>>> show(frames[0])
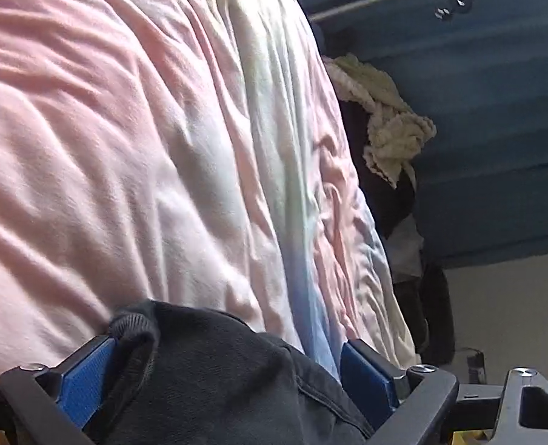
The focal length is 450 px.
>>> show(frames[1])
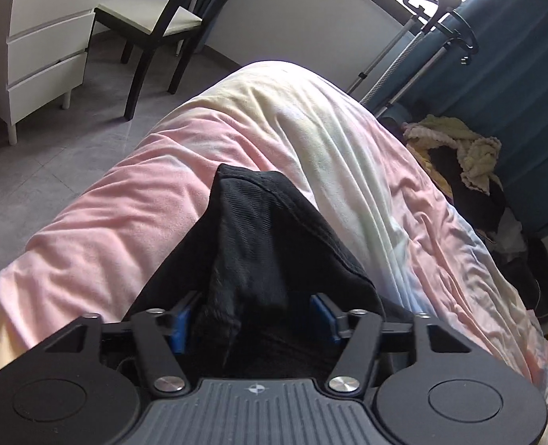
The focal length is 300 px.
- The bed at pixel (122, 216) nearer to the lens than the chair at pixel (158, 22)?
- Yes
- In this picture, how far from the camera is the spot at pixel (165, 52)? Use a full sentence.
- Relative to the camera, the spot at pixel (165, 52) sits at a depth of 1417mm.
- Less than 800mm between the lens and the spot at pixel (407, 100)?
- No
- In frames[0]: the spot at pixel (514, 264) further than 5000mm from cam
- No
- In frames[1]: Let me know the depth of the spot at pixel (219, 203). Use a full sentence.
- The depth of the spot at pixel (219, 203) is 179mm.
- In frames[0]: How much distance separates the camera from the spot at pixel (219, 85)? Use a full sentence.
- The spot at pixel (219, 85) has a depth from the camera of 322mm.
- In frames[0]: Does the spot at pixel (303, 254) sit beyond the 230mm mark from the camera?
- Yes
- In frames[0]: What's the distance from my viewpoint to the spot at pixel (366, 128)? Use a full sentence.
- The range from the camera to the spot at pixel (366, 128) is 1538mm.
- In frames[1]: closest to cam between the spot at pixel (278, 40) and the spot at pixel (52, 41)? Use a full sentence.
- The spot at pixel (278, 40) and the spot at pixel (52, 41) differ in depth, and the closer of them is the spot at pixel (52, 41).
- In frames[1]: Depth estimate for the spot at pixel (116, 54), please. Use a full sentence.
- The photo places the spot at pixel (116, 54) at a depth of 1193mm.
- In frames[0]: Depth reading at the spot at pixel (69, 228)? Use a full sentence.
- Along the camera's viewing axis, the spot at pixel (69, 228) is 158mm out.
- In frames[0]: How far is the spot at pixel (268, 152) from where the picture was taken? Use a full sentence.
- The photo places the spot at pixel (268, 152) at a depth of 395mm.
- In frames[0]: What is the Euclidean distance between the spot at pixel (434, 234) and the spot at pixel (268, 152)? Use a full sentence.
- The vector from the spot at pixel (434, 234) to the spot at pixel (268, 152) has a length of 2092mm.
